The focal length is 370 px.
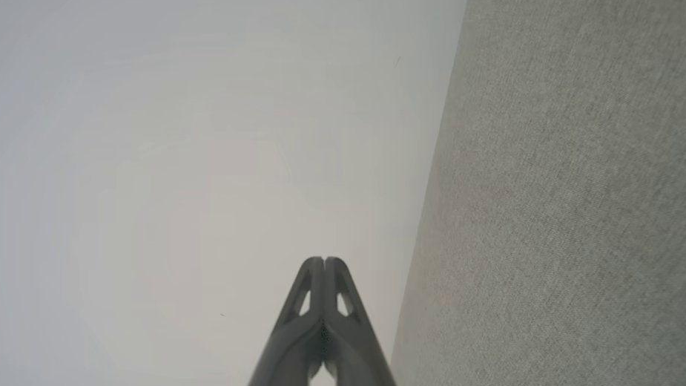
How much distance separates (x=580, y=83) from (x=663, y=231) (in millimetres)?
76

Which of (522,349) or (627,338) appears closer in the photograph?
(627,338)

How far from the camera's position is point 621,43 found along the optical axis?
15.1cm

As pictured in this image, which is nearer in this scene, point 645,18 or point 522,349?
point 645,18

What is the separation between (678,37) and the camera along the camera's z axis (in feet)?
0.418

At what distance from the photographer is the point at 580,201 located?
0.174m

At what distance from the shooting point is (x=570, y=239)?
0.180 metres

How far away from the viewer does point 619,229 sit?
153mm

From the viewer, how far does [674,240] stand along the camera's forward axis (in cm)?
13.0

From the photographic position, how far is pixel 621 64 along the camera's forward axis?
0.497ft

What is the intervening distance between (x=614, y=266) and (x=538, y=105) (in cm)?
9.4

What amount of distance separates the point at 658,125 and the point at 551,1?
96mm

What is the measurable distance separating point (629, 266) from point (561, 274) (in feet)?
0.133

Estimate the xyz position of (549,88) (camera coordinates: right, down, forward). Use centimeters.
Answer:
(10.7, -5.4, 19.7)

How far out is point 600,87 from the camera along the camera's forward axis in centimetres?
16.2

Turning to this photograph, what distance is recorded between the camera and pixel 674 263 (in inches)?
5.12

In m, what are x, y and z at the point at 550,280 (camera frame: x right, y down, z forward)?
(0.109, 0.046, 0.196)

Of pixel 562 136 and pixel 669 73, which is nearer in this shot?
pixel 669 73

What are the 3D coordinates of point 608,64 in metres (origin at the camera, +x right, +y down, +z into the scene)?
(0.111, -0.054, 0.158)

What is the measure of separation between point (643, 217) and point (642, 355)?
5.4cm

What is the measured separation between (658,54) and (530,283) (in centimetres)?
12.8
